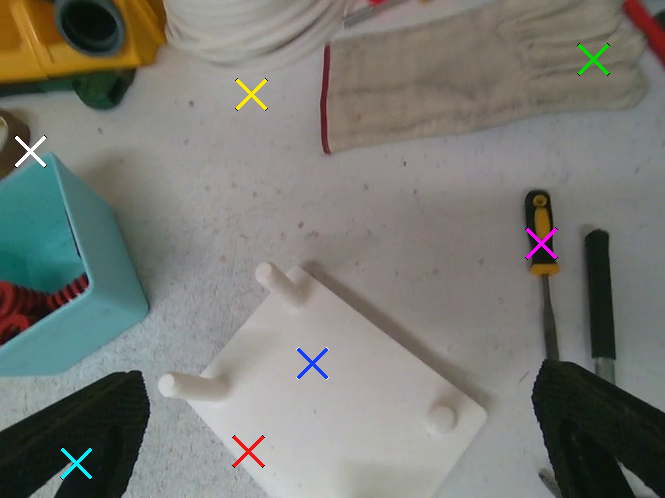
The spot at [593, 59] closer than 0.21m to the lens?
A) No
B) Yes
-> A
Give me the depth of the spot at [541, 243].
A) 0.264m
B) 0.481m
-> A
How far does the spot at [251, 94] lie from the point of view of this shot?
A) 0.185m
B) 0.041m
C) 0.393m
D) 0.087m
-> C
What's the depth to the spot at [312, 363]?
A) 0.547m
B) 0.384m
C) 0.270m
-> C
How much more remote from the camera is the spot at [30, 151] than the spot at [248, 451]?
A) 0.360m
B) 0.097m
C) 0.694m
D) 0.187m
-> D
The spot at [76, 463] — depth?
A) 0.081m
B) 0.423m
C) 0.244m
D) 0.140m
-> A
